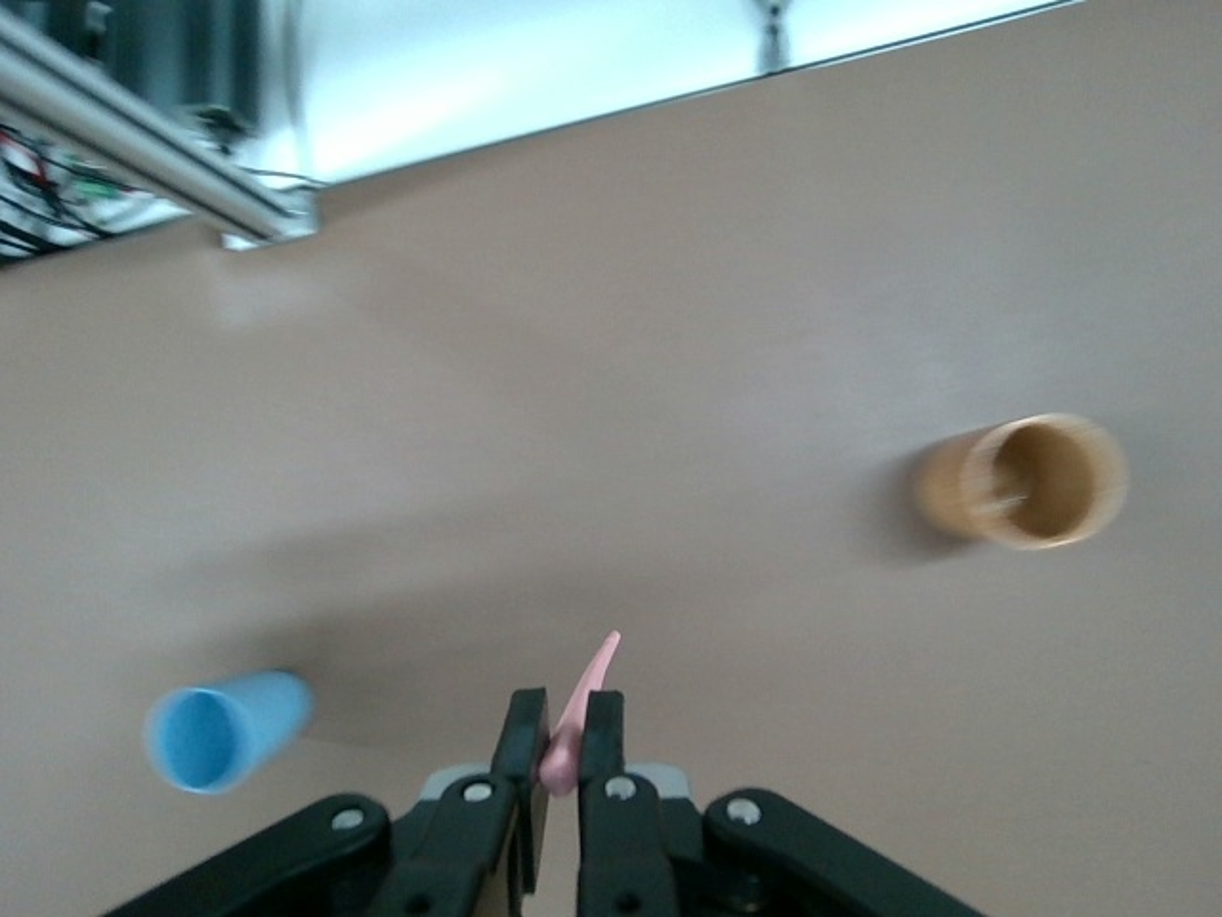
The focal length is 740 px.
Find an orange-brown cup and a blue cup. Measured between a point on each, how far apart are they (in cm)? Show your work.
Orange-brown cup: at (1033, 482), depth ~ 53.0 cm
Blue cup: at (210, 734), depth ~ 59.6 cm
Offset across the image ~ 66.4 cm
Depth offset = 59.6 - 53.0 = 6.6 cm
Straight-line distance = sqrt(offset across the image**2 + depth offset**2) = sqrt(66.4**2 + 6.6**2) = 66.7 cm
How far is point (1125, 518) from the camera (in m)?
0.558
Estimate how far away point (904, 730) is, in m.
0.578
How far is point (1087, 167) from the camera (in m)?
0.566
